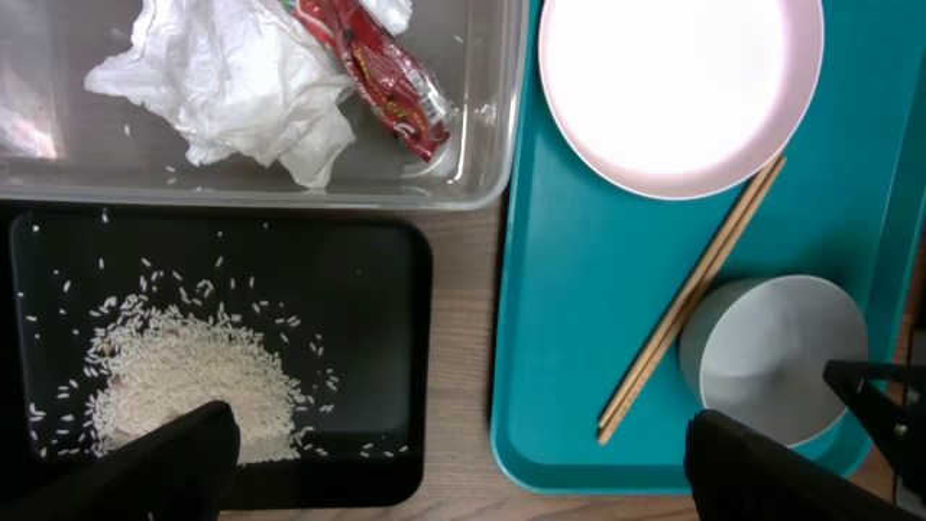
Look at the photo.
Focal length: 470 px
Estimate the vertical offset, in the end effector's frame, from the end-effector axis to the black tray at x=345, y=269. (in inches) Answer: The TCP, moving up or down in the gripper's frame to center on the black tray at x=345, y=269, needs to go 2.7 inches down.
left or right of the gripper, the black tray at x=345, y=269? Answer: From what I can see, left.
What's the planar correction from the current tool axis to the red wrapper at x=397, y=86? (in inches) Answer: It's 1.5 inches to the left and 1.8 inches up in the gripper's frame.
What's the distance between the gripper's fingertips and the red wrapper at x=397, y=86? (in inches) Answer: The gap is 8.7 inches.
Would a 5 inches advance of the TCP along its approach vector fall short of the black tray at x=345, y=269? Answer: yep
